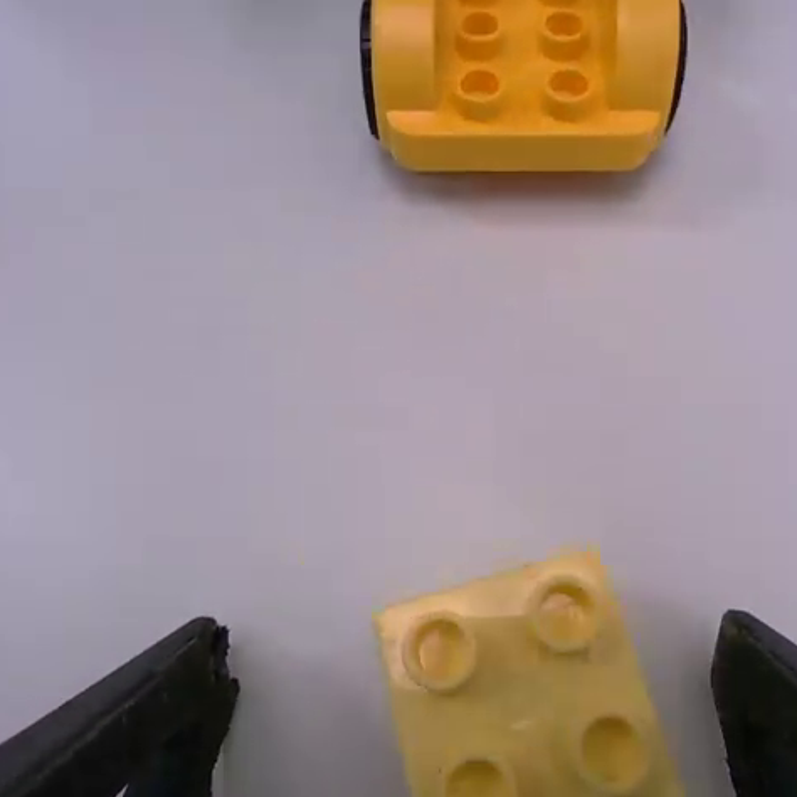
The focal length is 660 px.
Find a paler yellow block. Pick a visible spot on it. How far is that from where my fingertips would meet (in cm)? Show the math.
Where the fingertips would meet: pixel (472, 653), depth ≈ 9.5 cm
Paler yellow block: pixel (523, 707), depth ≈ 8.2 cm
Forward = object depth - fingertip depth = 8.2 - 9.5 = -1.3 cm
Right of the fingertips ≈ 0.6 cm
Down from the fingertips ≈ 0.2 cm
Distance = √(forward² + right² + down²) = √((-1.3)² + 0.6² + 0.2²) = 1.4 cm
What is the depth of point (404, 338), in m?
0.12
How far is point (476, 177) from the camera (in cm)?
14.1
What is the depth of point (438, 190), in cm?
14.0
